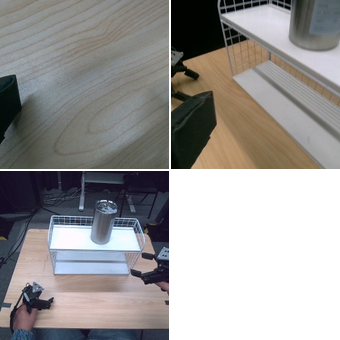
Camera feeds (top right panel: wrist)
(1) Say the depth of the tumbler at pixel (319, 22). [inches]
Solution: 8.1 inches.
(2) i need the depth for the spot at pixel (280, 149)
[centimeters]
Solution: 32.6 centimeters.
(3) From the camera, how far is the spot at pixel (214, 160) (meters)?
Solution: 0.323 meters.
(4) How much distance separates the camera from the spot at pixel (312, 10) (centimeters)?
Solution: 19.9 centimeters.
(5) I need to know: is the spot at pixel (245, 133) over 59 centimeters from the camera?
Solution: No.
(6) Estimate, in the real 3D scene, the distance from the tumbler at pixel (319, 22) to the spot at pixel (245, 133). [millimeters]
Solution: 278 millimeters.
